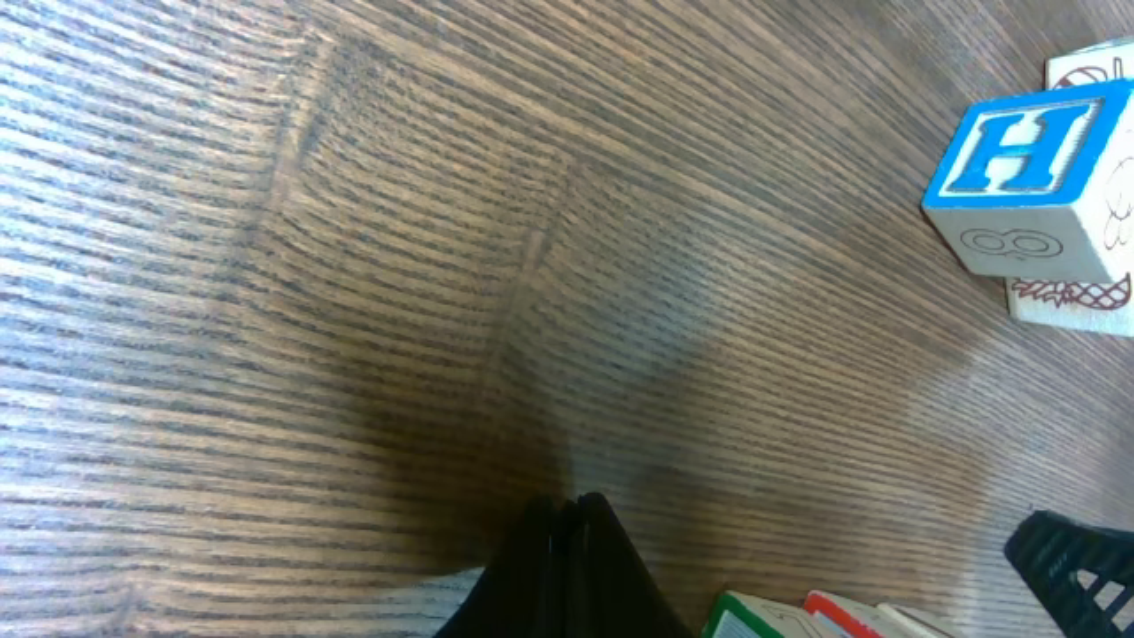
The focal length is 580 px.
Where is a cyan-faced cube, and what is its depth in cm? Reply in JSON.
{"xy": [1033, 179], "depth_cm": 11.6}
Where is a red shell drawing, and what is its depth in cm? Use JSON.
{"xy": [1060, 298], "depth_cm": 14.7}
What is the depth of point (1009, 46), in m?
0.141
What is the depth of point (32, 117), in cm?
6.1
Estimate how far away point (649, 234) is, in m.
0.100
